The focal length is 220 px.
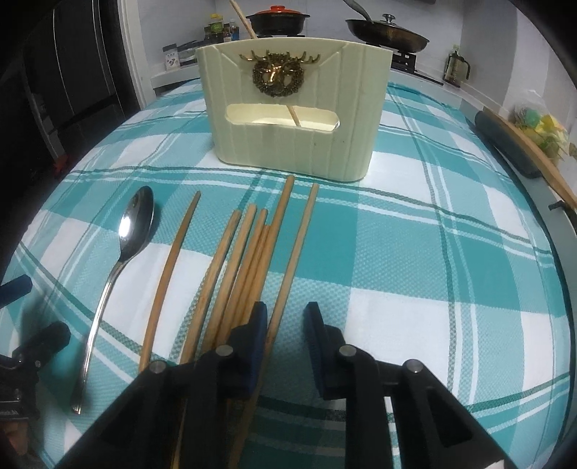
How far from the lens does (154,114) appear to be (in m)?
0.350

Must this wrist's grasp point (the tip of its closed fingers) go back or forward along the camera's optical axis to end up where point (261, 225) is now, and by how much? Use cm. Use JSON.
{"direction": "forward", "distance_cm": 2.8}

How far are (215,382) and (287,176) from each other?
0.561 feet

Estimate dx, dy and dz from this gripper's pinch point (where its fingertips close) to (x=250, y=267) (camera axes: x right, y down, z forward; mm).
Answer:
(-23, -25, 10)

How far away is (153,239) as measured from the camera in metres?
0.156

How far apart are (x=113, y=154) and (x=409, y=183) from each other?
0.425m

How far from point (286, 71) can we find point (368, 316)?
169mm

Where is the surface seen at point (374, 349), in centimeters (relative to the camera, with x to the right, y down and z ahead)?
(5.1, 5.7, 10.9)

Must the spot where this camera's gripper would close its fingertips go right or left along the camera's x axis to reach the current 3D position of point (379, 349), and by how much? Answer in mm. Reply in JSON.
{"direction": "right", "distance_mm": 53}

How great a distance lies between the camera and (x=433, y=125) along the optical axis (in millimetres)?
291

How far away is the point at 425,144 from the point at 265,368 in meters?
0.325

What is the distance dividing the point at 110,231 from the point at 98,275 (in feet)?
0.159

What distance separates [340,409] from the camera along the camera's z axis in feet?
0.300

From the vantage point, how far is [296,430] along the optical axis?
86 mm

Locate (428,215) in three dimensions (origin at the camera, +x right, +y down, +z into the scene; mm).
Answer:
(126, -30, 164)

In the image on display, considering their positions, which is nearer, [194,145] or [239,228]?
[239,228]

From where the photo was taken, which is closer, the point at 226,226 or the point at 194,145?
the point at 226,226

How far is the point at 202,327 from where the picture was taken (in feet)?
0.387

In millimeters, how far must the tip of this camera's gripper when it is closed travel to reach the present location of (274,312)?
10

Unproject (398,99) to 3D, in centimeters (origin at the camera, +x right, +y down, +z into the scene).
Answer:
(25.5, -33.6, 36.4)

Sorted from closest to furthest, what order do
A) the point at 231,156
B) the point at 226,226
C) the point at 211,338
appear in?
the point at 211,338 < the point at 226,226 < the point at 231,156

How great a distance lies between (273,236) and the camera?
0.152 meters

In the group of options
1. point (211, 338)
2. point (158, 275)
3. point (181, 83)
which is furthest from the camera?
point (181, 83)

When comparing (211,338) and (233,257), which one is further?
(233,257)

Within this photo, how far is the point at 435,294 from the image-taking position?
0.409ft

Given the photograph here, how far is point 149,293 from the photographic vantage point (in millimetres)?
129

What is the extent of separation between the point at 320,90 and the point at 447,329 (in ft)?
0.601
